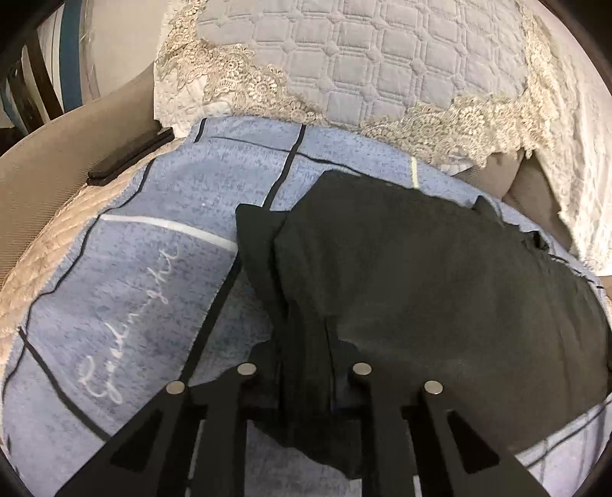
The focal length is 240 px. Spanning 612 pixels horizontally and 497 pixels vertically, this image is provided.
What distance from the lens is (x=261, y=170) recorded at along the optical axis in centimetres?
23.2

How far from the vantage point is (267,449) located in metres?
0.090

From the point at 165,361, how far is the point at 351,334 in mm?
110

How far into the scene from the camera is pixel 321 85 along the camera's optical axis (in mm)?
269

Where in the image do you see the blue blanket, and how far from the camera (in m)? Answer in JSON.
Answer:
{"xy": [126, 290], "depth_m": 0.128}

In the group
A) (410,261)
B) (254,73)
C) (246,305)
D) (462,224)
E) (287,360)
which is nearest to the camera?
(287,360)

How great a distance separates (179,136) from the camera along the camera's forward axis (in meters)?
0.340

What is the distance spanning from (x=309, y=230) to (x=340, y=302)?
2.31 inches

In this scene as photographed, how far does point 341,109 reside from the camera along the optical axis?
286 millimetres

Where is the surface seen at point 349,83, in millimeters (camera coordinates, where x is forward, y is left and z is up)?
(259, -67, 252)

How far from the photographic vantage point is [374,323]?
0.137 m

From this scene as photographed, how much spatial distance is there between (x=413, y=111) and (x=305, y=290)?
0.304m

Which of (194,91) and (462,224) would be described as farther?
(194,91)

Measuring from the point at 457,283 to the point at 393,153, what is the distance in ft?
0.722

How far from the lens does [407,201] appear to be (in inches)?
7.91

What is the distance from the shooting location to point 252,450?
0.291 ft

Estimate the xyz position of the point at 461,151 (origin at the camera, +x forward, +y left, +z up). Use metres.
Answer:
(0.264, -0.238, 0.165)

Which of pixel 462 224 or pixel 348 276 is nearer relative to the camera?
pixel 348 276
